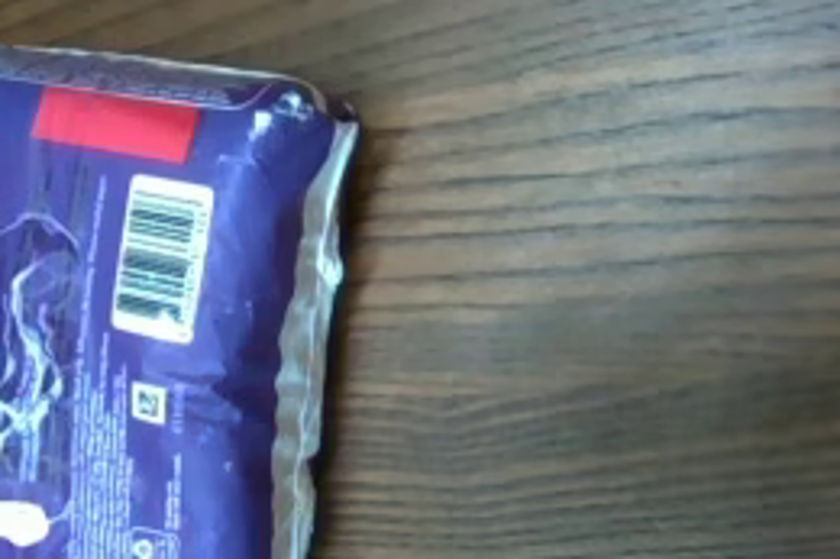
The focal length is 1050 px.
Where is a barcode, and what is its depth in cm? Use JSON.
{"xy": [166, 234], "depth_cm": 21.8}
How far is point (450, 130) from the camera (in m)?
0.251
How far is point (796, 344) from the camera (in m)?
0.231
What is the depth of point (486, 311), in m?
0.254
